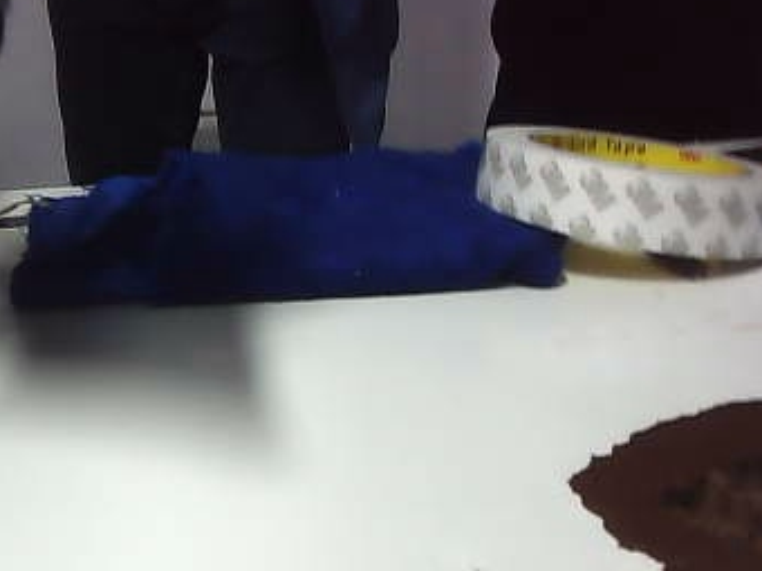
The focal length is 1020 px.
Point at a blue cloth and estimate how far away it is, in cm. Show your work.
Pixel: (225, 227)
Endpoints: (30, 233), (505, 218)
Size in the image = √((505 - 30)² + (233 - 218)²) = 475 px
Real size ≈ 20.3 cm
Depth = focal length · real size / size in the image = 1020 · 20.3 / 475 = 43.6 cm
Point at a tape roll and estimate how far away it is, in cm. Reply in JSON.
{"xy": [628, 193], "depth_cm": 35.7}
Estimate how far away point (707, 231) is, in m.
0.35
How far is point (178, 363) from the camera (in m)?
0.32
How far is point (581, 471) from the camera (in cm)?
24.9
